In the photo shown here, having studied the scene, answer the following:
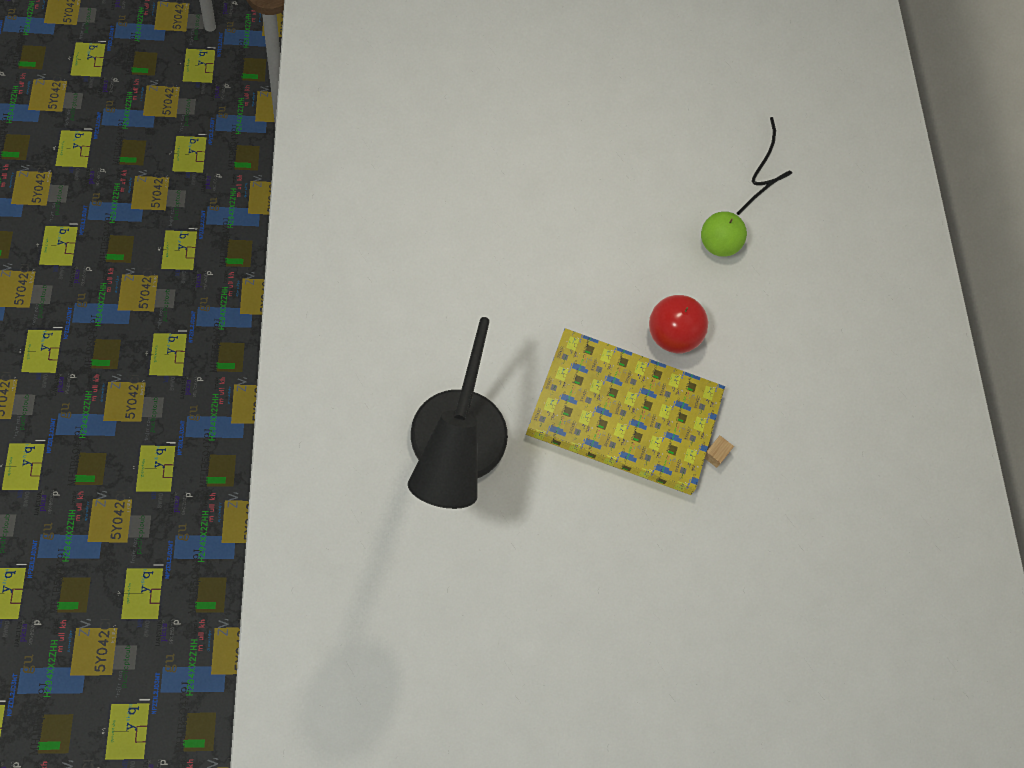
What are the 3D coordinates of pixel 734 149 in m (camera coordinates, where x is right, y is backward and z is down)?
(0.354, -1.795, -0.373)

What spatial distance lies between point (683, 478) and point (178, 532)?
116.4cm

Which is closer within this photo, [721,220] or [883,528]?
[883,528]

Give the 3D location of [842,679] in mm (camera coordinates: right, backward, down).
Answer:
(428, -1461, 382)

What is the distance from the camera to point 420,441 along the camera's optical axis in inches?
59.36

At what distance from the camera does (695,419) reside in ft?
5.127

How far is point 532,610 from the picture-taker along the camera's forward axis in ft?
4.756

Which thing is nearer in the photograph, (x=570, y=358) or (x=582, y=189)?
(x=570, y=358)

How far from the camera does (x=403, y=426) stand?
1.533 metres

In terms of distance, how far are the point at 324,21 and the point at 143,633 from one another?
46.70 inches

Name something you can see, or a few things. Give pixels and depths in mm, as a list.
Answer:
- block (718, 451): 1551 mm

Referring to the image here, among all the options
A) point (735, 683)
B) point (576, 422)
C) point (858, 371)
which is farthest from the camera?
point (858, 371)

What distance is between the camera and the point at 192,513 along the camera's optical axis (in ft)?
7.439

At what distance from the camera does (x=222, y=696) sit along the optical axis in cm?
213.0

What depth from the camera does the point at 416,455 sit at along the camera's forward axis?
59.35 inches

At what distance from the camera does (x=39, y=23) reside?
271.6 cm

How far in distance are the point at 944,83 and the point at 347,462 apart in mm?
1283

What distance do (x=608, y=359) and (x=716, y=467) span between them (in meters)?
0.211
